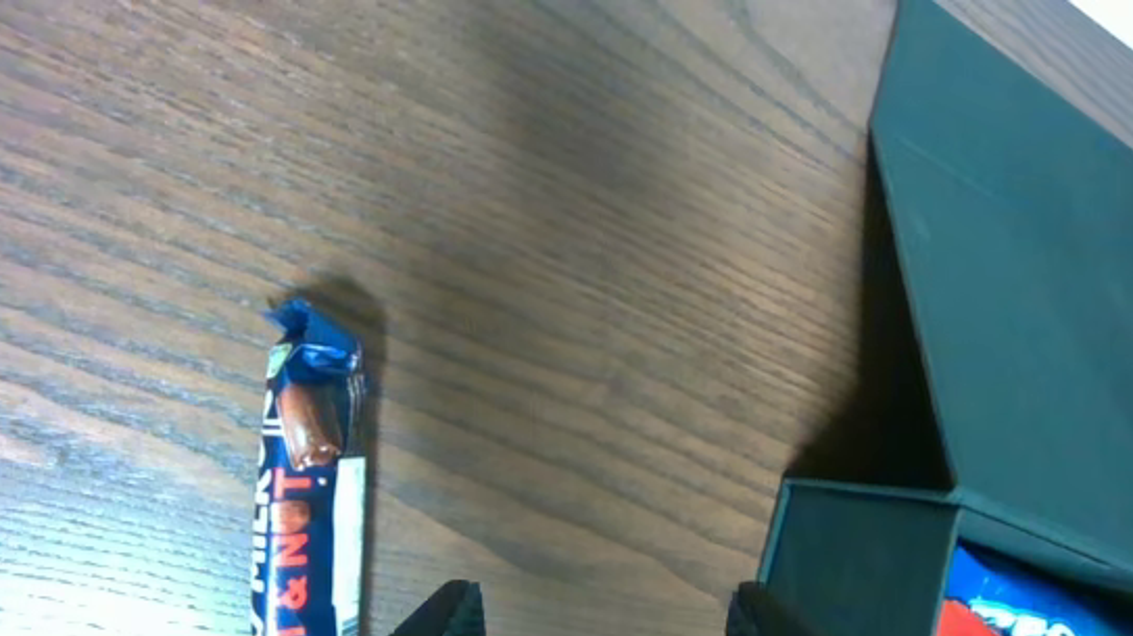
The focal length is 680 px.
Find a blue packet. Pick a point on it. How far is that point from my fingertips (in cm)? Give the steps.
Where the fingertips would meet: pixel (592, 616), depth ≈ 9.5 cm
Blue packet: pixel (309, 509), depth ≈ 18.2 cm
Ahead = object depth − fingertip depth = 18.2 − 9.5 = 8.7 cm
Right of the fingertips ≈ -7.7 cm
Down from the fingertips ≈ 0.2 cm
Total distance = √(ahead² + right² + down²) = √(8.7² + (-7.7)² + 0.2²) = 11.6 cm
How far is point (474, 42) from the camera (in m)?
0.236
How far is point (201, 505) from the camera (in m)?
0.196
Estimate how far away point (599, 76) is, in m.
0.254
